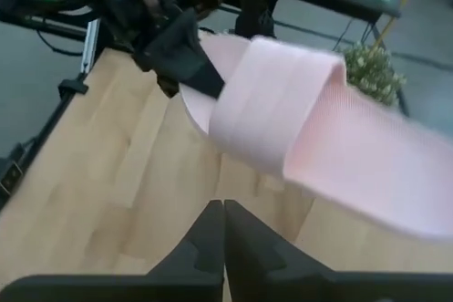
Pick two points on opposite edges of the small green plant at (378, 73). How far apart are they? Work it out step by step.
Real size ≈ 12.3 cm
Opposite edges: (341, 52), (400, 86)
Size in the image = √((400 − 341)² + (86 − 52)²) = 68 px
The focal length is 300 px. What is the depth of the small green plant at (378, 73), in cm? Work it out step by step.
Distance from the camera = focal length × real size ÷ size in the image = 300 × 12.3 ÷ 68 = 54.3 cm
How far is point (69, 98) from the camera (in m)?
0.64
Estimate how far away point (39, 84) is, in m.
1.83
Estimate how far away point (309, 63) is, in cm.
21.7
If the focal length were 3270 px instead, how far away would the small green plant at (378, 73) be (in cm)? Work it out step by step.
Distance from the camera = focal length × real size ÷ size in the image = 3270 × 12.3 ÷ 68 = 591.5 cm
